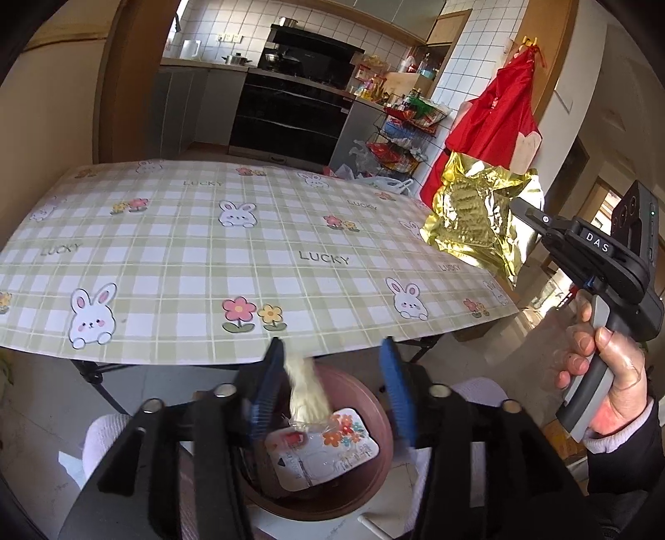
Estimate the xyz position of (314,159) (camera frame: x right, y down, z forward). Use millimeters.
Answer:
(-142, -1039, 2114)

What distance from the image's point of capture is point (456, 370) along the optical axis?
104.2 cm

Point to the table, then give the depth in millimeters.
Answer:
(200,266), 323 millimeters

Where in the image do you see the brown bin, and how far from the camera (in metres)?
[374,482], 0.280 metres

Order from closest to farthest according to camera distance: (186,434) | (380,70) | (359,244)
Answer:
(186,434) → (359,244) → (380,70)

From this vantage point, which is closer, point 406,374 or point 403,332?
point 406,374

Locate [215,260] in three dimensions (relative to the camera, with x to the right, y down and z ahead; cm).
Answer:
(-16.7, -2.3, 34.2)

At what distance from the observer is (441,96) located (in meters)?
1.388

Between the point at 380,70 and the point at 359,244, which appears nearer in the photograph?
the point at 359,244

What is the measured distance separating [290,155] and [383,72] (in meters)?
1.322

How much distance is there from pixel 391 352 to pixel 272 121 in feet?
7.219

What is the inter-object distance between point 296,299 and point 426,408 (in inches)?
11.11

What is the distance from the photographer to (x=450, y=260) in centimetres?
62.5

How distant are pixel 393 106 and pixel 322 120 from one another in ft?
2.038

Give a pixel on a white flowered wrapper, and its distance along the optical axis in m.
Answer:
(328, 453), 0.333 m

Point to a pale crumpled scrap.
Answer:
(308,395)

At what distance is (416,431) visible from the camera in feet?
0.226

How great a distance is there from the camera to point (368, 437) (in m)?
0.360

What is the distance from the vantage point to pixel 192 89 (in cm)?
121.3

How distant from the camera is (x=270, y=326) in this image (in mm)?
297

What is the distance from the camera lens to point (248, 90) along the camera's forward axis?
1.560m
